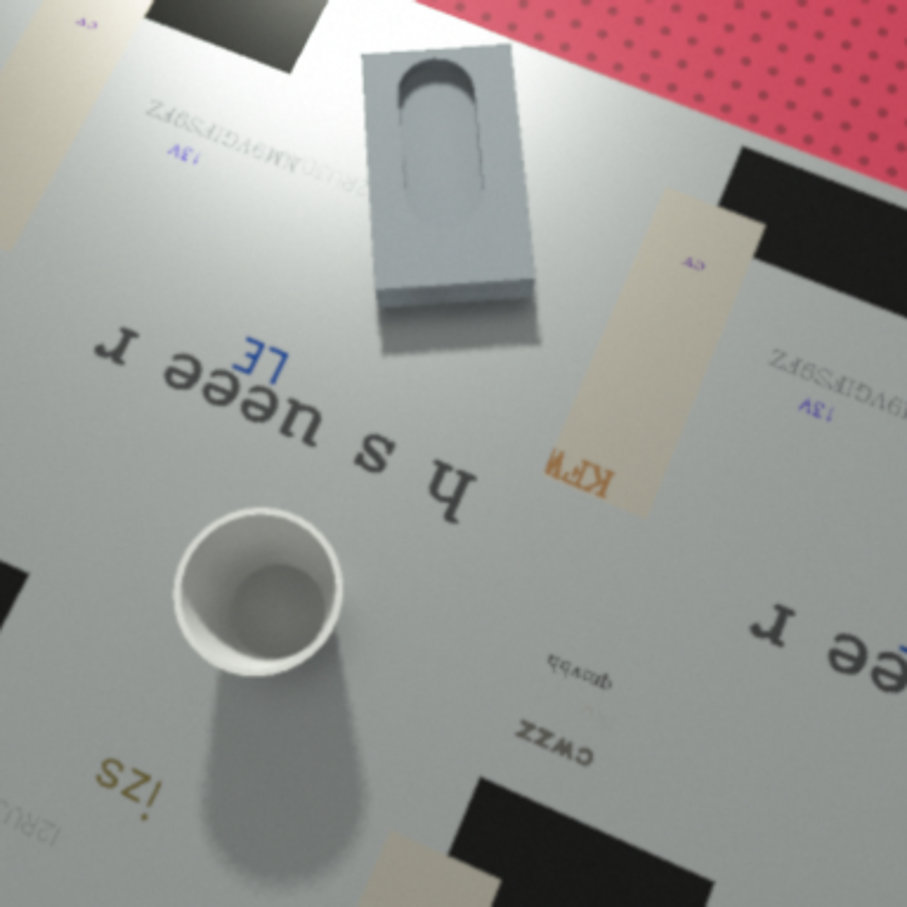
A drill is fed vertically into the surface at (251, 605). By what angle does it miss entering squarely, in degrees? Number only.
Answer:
0
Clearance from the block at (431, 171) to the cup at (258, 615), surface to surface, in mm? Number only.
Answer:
146
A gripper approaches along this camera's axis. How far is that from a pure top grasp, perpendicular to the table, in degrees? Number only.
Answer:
15
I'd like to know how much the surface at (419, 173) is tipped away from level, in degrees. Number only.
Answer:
0
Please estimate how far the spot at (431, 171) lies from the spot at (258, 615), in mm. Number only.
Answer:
269
